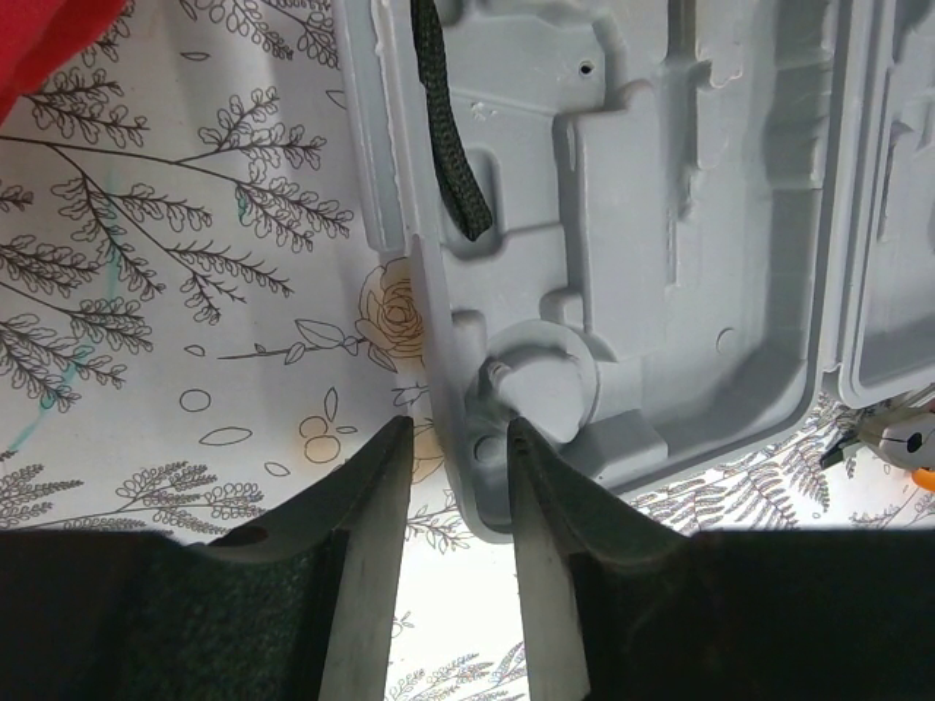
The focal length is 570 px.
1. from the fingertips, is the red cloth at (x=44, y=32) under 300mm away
yes
